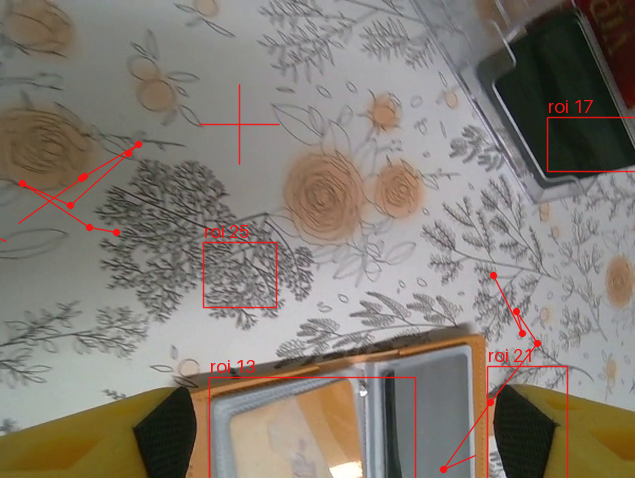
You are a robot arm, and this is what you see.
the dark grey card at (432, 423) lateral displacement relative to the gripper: 0.046 meters right
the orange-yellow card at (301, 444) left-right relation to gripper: left
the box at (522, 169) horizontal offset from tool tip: 0.114 meters right
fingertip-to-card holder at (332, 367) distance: 0.089 meters
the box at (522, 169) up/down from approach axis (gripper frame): 0.008 meters up
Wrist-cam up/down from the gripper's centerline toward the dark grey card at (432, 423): down
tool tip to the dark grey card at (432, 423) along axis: 0.077 meters
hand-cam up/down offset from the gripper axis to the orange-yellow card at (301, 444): 0.070 meters down
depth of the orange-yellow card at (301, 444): 0.166 meters
